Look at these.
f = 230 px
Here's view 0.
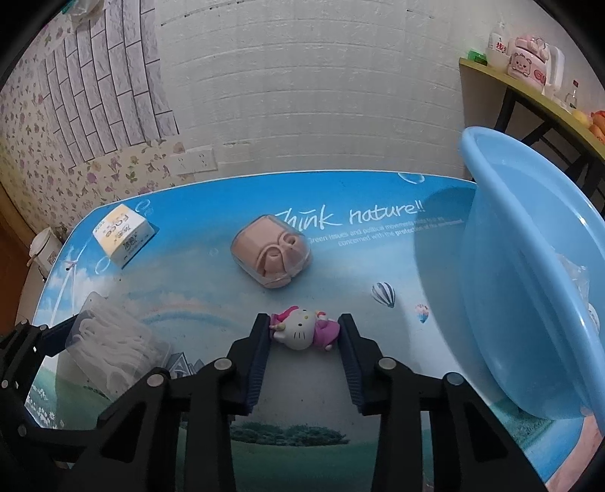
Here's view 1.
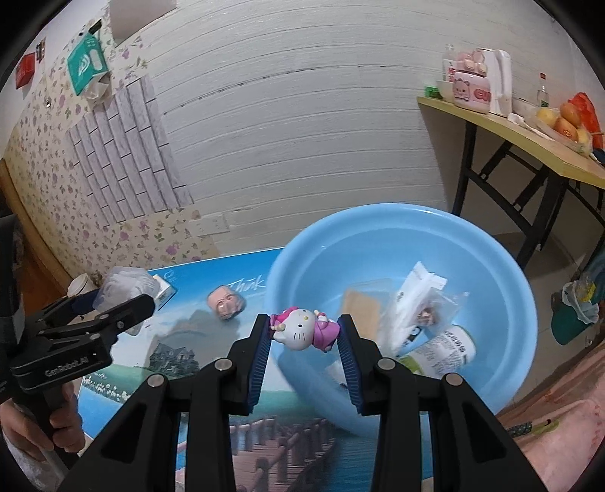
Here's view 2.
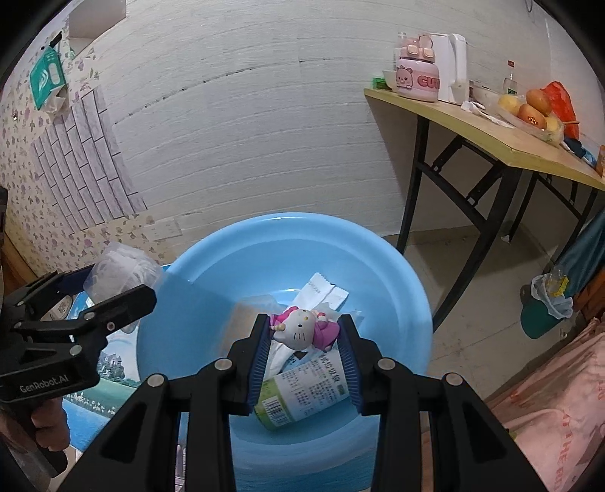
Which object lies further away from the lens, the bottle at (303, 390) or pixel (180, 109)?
Pixel (180, 109).

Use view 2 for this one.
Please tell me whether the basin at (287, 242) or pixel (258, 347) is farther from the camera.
The basin at (287, 242).

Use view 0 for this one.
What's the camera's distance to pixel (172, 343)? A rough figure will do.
5 in.

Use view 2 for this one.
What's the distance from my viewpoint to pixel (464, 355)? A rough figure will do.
27 in.

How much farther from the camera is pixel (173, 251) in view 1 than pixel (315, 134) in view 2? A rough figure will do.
14 in.

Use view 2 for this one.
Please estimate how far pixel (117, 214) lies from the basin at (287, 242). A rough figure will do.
39 in.

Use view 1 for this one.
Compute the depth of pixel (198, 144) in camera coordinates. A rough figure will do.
27 in.

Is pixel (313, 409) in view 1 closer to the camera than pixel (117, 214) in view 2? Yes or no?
Yes.

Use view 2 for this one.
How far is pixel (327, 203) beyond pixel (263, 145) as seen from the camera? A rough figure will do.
8 in.

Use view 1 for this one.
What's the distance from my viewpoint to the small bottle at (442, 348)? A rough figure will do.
7 in.

